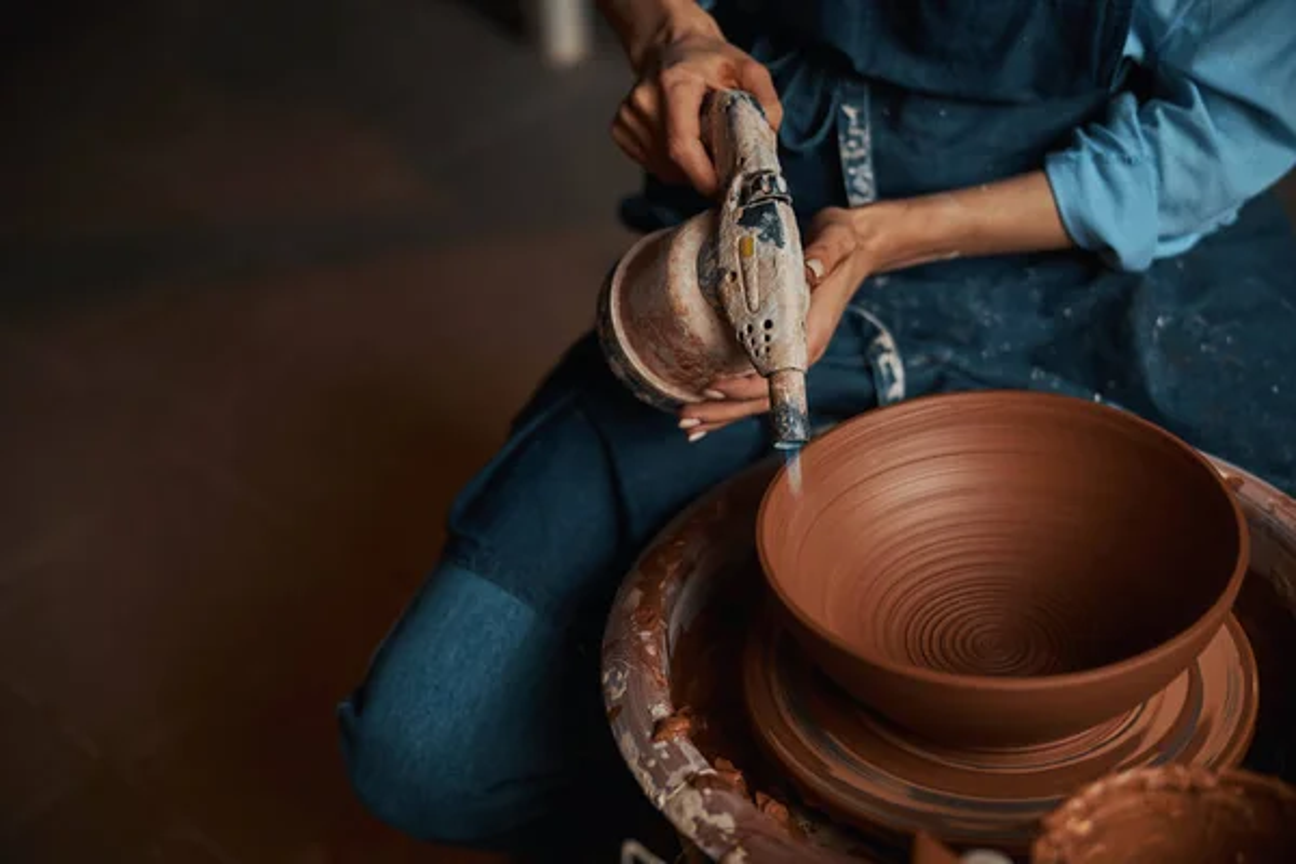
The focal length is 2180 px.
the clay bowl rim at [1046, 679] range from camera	1.23 m
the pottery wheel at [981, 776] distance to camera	1.31 m
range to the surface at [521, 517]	1.61 m
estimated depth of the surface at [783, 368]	1.33 m
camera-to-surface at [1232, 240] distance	1.63 m
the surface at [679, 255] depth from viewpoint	1.37 m
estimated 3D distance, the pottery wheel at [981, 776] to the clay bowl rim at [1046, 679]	0.11 m
